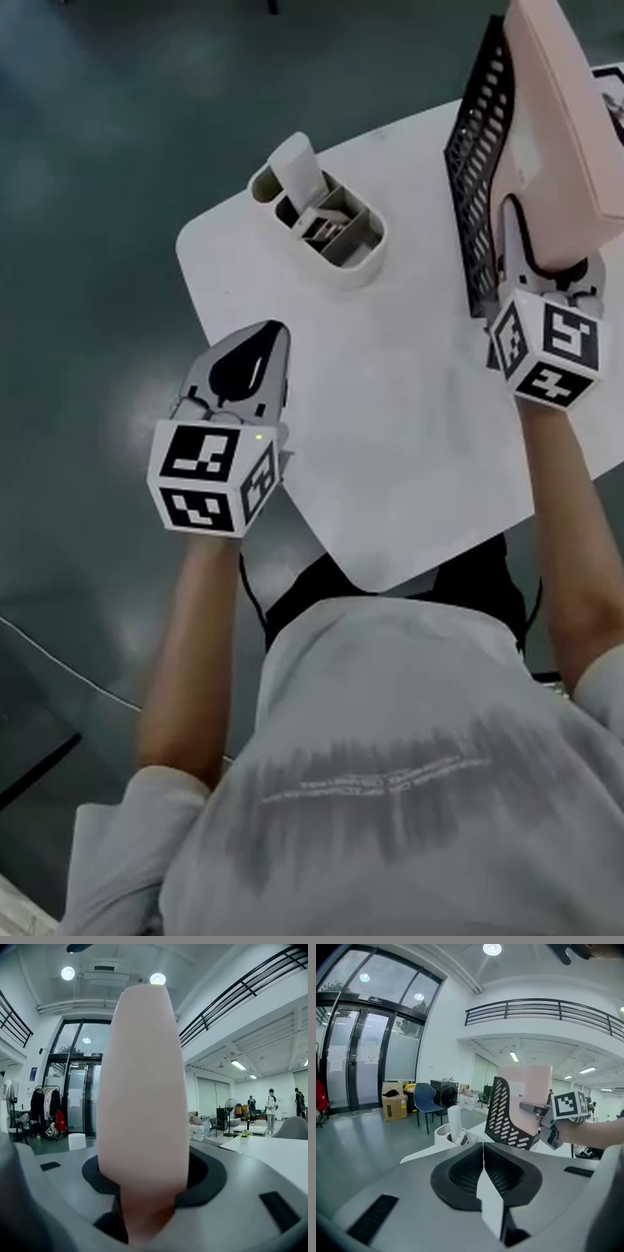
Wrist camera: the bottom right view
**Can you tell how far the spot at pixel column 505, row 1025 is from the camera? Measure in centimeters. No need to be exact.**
196 centimeters, roughly.

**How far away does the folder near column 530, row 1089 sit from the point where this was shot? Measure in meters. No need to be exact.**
The camera is 0.27 meters from the folder near column 530, row 1089.

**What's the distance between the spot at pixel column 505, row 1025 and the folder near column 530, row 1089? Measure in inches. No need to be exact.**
Around 106 inches.

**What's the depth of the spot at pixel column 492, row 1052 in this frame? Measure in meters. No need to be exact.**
Around 4.56 meters.

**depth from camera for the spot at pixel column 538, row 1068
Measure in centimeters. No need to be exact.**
The spot at pixel column 538, row 1068 sits about 25 centimeters away.

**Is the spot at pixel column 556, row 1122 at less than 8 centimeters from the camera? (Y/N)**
N

